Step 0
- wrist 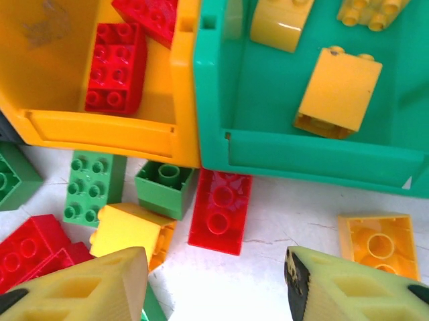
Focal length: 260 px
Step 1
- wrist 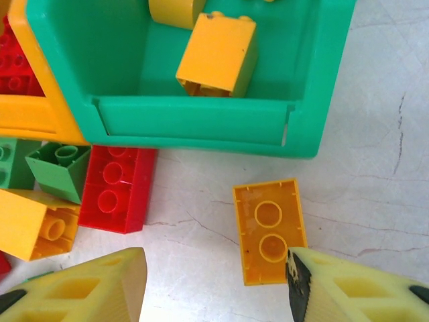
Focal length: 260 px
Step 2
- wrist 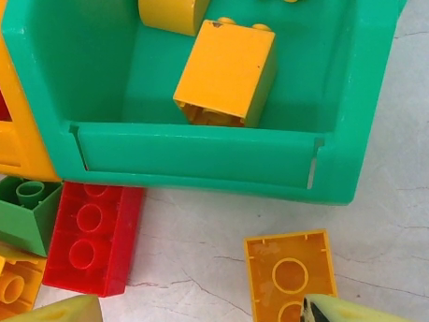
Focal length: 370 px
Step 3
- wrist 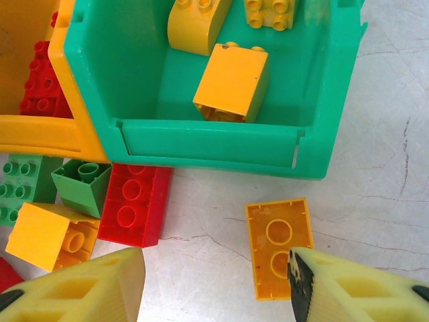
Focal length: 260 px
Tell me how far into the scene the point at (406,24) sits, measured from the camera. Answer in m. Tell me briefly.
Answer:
That's 0.163 m.
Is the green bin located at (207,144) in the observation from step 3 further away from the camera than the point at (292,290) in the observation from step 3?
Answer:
Yes
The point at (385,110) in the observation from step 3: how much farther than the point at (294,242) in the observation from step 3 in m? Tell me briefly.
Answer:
The gap is 0.022 m.
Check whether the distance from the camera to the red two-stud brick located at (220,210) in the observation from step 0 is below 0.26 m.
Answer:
Yes
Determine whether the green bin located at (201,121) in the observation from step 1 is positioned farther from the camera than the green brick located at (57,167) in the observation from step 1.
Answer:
No
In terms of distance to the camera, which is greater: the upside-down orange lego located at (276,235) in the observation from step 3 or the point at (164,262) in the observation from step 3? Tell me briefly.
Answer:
The point at (164,262) in the observation from step 3 lies farther out.
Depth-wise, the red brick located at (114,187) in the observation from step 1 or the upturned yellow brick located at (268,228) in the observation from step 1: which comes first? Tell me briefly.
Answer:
The upturned yellow brick is closer to the camera.
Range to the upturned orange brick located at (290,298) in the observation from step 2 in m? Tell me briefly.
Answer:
That's 0.137 m.
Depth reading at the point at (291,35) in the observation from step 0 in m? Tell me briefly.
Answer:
The depth is 0.165 m.
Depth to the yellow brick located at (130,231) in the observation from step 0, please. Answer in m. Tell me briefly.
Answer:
That's 0.156 m.
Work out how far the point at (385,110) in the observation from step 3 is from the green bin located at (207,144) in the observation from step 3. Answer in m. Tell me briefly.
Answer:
roughly 0.109 m
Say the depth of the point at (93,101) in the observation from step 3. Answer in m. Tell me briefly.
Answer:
0.130 m or so.
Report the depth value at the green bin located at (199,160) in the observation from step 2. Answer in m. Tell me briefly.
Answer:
The depth is 0.139 m.
